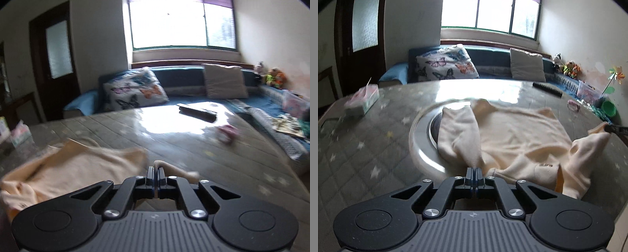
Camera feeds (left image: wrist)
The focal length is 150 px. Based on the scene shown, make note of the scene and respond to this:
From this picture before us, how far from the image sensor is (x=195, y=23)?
2157 millimetres

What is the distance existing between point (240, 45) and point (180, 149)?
294.0 cm

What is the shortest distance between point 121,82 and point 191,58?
1.435 m

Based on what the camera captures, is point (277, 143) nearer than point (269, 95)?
Yes

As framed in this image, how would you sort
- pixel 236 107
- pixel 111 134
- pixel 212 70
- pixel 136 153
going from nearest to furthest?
pixel 136 153 < pixel 111 134 < pixel 236 107 < pixel 212 70

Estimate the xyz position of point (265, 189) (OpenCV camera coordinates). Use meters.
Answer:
(0.212, 0.115, 0.200)

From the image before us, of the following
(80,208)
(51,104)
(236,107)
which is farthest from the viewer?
(51,104)

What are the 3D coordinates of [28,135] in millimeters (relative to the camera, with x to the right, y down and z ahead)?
(-590, 33, 497)

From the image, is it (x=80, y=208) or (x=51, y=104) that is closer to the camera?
(x=80, y=208)

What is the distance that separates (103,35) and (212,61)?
1.694 meters

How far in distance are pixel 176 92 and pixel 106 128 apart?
1.483m

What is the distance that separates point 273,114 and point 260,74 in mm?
947

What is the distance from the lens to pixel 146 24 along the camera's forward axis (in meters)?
2.170

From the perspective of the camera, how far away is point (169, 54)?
2.300 meters

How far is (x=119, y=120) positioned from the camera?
0.524 m

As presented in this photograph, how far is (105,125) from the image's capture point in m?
0.502

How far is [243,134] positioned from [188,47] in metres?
2.471

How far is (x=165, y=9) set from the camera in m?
2.025

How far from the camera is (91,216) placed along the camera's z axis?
4.8cm

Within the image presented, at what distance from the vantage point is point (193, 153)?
1.079ft

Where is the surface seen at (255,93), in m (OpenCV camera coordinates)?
(1.471, -0.509, 1.760)

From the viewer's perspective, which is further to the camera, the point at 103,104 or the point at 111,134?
the point at 103,104

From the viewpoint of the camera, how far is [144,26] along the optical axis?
219.0 centimetres
